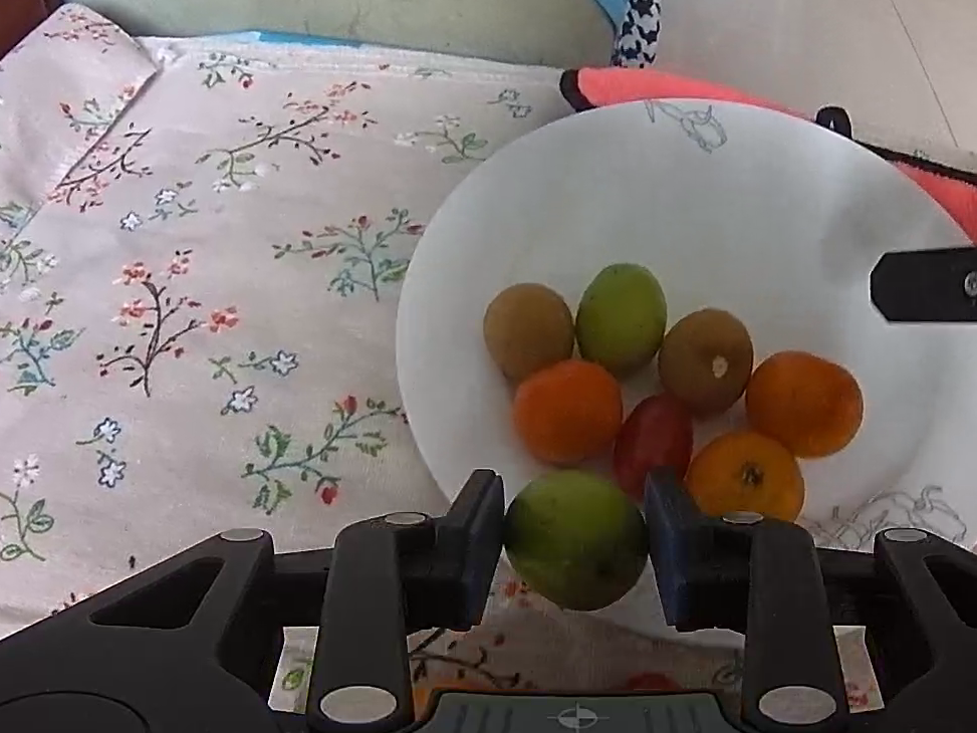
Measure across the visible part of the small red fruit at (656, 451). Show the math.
Actual size ~ 2.2 cm
Edges: (625, 420), (682, 476)
Size in the image = sqrt((682 - 625)**2 + (476 - 420)**2) = 80 px
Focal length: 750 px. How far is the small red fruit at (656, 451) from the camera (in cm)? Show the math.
Distance = focal length * actual size / size in the image = 750 * 2.2 / 80 = 20.6 cm
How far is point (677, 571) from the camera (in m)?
0.10
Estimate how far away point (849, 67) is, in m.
1.06
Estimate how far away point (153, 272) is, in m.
0.24
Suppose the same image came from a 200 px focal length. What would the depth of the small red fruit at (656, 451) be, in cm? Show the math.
Distance = focal length * actual size / size in the image = 200 * 2.2 / 80 = 5.5 cm
